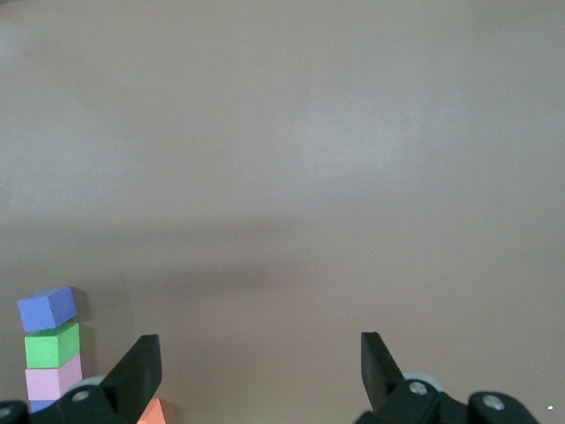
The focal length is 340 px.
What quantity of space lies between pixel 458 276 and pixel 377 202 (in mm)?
203

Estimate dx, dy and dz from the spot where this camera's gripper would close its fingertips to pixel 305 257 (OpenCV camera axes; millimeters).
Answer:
(50, 22, 472)

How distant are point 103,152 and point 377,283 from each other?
564mm

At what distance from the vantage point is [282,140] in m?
0.61

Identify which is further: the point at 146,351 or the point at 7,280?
the point at 7,280

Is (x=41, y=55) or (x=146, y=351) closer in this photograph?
(x=146, y=351)

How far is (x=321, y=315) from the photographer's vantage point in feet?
2.12

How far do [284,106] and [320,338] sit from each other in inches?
17.21

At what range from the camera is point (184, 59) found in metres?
0.61

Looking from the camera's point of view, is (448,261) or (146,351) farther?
(448,261)

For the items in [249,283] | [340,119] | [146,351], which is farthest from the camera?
[249,283]

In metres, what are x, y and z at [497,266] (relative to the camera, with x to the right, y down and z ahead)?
(0.389, 0.097, 0.619)

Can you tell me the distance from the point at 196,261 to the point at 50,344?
29.7cm

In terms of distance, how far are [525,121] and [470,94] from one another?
0.11 meters

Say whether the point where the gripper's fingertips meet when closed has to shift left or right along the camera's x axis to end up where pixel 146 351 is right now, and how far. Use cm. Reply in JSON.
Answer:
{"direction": "left", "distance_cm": 4.4}

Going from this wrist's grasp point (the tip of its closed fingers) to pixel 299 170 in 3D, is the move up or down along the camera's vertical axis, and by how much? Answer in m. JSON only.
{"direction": "up", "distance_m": 0.136}

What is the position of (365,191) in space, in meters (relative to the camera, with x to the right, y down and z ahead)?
(0.145, -0.040, 0.618)

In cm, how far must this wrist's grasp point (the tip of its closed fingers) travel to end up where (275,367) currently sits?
55.2

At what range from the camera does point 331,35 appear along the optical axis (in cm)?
59.1

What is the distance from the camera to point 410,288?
2.074 ft

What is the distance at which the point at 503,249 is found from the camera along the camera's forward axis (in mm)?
616

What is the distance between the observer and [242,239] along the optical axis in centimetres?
63.7

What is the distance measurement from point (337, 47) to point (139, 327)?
64.1 cm

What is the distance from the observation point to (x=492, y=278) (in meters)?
0.62

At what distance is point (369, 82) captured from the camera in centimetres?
59.7

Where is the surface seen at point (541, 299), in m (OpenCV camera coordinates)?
(0.472, 0.157, 0.622)

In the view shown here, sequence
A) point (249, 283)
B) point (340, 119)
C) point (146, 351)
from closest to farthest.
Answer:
point (146, 351) < point (340, 119) < point (249, 283)
